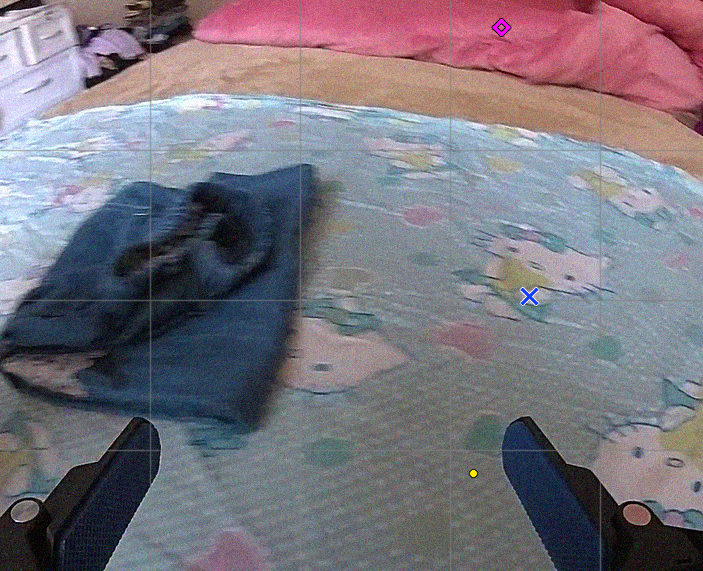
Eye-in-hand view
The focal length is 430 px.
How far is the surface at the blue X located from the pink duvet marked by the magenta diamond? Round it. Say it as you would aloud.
sixty-eight centimetres
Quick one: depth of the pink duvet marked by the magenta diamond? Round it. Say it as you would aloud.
sixty-eight centimetres
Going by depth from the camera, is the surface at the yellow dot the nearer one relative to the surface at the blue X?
yep
